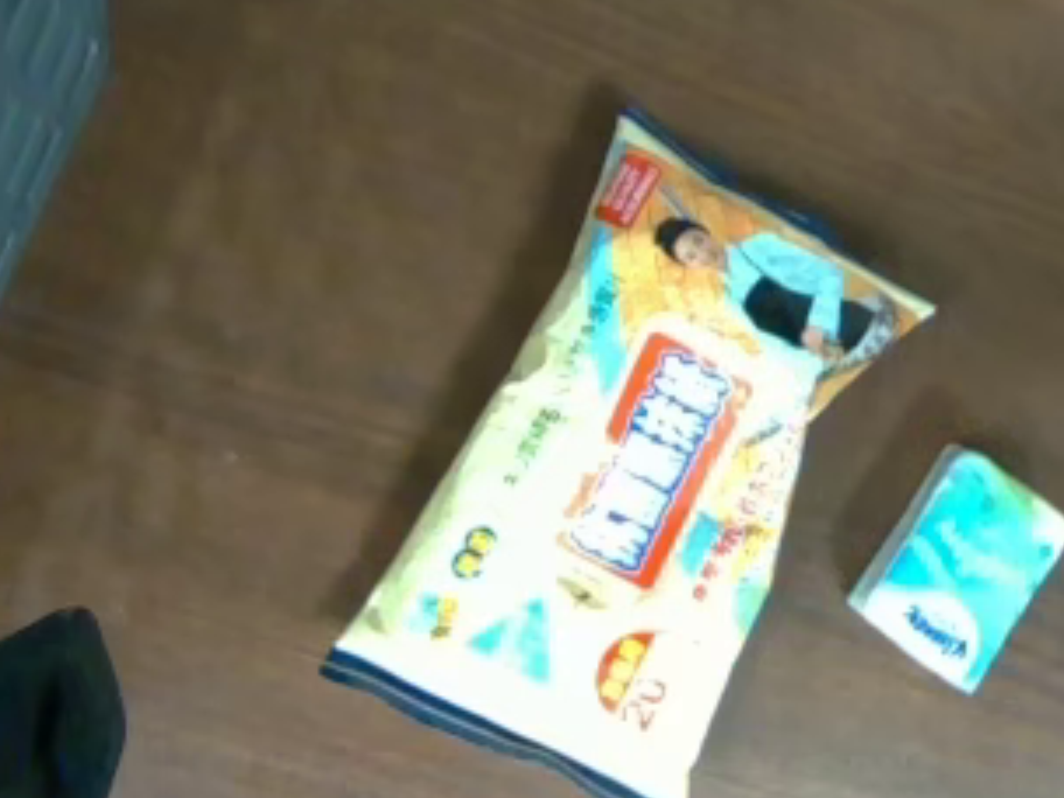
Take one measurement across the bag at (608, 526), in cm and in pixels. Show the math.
True span ~ 21.4 cm
Endpoints: (501, 748), (765, 203)
Span in pixels = sqrt((765 - 501)**2 + (748 - 203)**2) = 606 px
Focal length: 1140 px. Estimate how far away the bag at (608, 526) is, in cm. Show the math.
Depth = focal length * true span / span in pixels = 1140 * 21.4 / 606 = 40.3 cm
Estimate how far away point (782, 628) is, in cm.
43.7
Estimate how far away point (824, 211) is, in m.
0.457
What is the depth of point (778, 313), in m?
0.404
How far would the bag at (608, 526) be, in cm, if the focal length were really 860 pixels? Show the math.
Depth = focal length * true span / span in pixels = 860 * 21.4 / 606 = 30.4 cm
